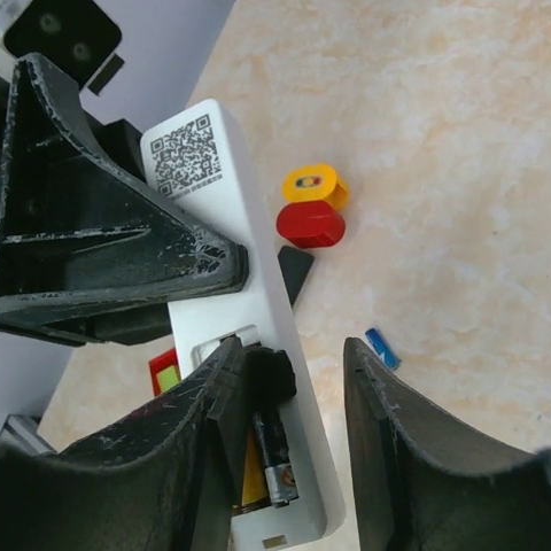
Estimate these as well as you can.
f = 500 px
Operator: from the fingertips, is the QR code at (184,149) under 160mm away
Write 1 for yes and 0 for no.
Robot: 1
Operator: Checking: how far is the dark battery at (269,427) from my camera right now? Reply in plain English.
Robot: In camera coordinates, the dark battery at (269,427) has a depth of 139mm.
